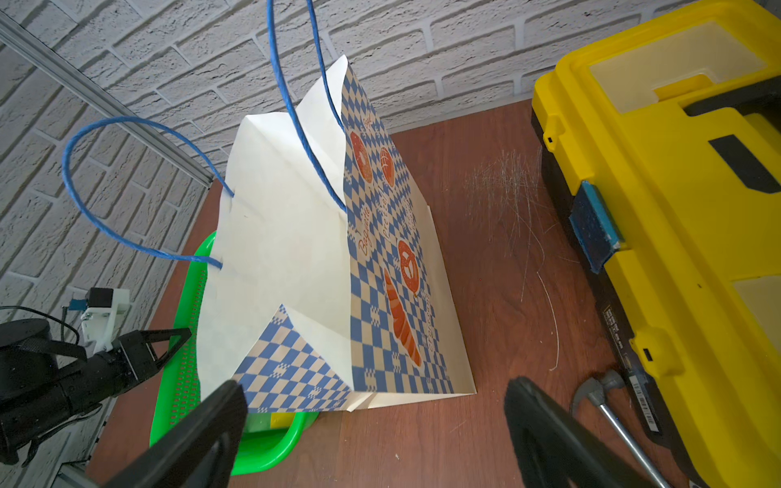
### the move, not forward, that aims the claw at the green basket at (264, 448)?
Slide 14.8 cm left and 29.1 cm down.

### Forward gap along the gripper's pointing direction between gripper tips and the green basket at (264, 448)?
Roughly 13.9 cm.

